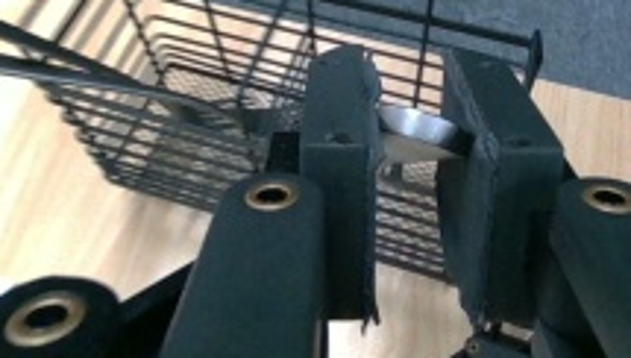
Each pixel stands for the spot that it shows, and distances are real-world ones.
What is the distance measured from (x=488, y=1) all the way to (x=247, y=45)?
2.903 feet

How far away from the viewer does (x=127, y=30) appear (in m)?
0.431

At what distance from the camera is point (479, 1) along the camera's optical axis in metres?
1.180

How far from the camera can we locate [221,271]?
0.215 ft

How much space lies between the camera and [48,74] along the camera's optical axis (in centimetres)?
26.4

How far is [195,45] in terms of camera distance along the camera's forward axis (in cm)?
41.9

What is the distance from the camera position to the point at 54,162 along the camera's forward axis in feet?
1.294

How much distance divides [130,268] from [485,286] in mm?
301

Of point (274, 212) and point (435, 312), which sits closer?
point (274, 212)

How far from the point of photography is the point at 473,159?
9.2cm

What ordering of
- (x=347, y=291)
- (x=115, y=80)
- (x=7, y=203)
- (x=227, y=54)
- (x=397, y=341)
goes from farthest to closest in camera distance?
(x=227, y=54)
(x=7, y=203)
(x=397, y=341)
(x=115, y=80)
(x=347, y=291)

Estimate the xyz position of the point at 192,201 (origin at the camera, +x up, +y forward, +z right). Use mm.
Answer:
(-12, 374, -70)

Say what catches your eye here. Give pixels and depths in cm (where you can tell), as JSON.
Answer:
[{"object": "shiny metal utensil", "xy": [412, 130], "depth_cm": 9.5}, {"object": "basket", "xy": [168, 124]}]

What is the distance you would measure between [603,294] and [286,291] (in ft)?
0.103

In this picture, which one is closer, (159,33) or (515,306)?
(515,306)

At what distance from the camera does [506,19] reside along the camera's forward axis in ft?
3.799

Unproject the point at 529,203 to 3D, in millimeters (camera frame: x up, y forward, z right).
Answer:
(-3, 84, 29)

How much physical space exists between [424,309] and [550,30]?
94.8 centimetres
